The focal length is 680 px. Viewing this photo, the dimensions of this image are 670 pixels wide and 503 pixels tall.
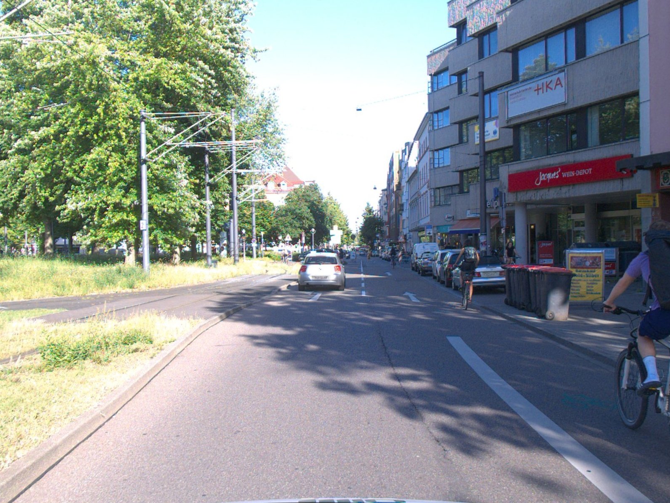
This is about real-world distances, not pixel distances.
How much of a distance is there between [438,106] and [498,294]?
5212 cm

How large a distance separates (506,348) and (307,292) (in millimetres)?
14178

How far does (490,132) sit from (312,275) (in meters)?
24.3

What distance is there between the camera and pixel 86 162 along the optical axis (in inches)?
1241

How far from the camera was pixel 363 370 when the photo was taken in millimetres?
8794

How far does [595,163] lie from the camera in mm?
30354

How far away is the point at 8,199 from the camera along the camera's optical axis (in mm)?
40083

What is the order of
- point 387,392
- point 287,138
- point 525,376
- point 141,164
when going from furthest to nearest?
point 287,138 > point 141,164 > point 525,376 > point 387,392

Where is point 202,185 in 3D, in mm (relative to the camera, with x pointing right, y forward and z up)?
(-8487, 42993, 4033)

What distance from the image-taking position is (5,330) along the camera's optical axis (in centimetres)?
1314

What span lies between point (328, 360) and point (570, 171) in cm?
2525

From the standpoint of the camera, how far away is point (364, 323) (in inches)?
566

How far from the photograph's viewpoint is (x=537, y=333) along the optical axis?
12594mm

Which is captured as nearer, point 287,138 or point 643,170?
point 643,170

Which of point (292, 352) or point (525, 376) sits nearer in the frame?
point (525, 376)

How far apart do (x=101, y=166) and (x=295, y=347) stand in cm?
2454

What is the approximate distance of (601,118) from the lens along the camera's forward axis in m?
36.5

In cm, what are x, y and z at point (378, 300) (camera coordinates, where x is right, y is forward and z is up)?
(131, 2028, -140)

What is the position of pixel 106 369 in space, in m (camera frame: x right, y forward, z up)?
(-2.77, 8.15, -1.36)

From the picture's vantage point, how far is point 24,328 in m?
13.4

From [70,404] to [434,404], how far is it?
11.6 ft

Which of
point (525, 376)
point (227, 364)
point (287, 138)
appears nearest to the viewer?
point (525, 376)

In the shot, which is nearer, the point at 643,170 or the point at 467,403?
the point at 467,403
